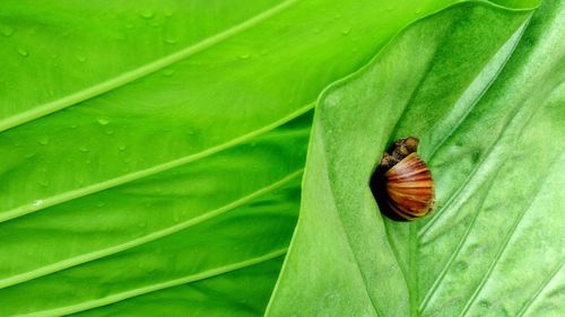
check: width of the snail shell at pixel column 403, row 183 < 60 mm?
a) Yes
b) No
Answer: a) Yes
